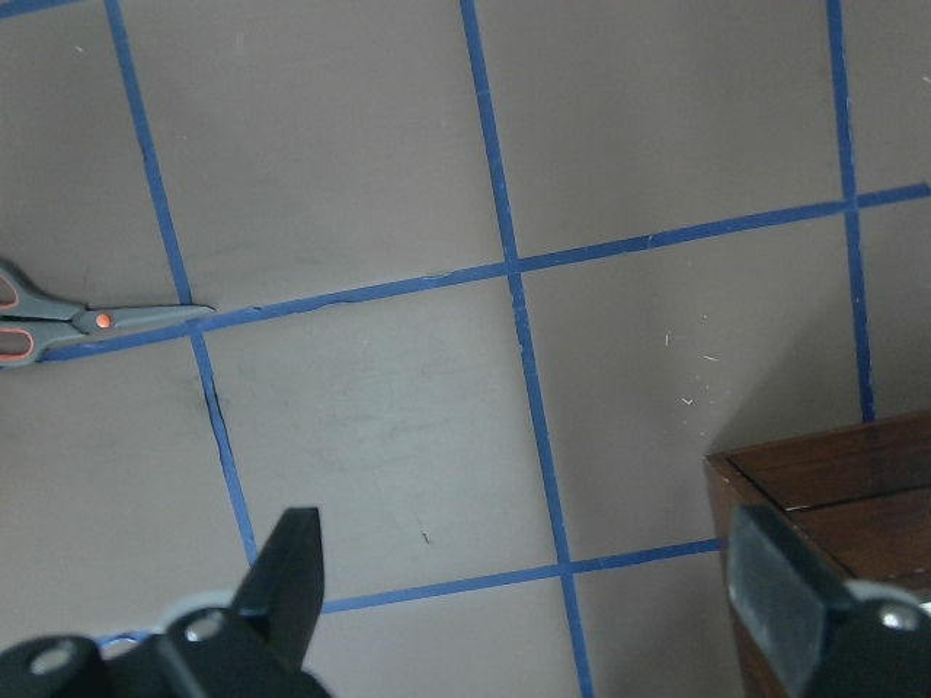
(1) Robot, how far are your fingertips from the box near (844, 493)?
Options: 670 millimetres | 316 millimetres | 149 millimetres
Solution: 316 millimetres
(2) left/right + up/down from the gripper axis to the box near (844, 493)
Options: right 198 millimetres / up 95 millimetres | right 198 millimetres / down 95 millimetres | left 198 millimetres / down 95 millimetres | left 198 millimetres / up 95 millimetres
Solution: right 198 millimetres / down 95 millimetres
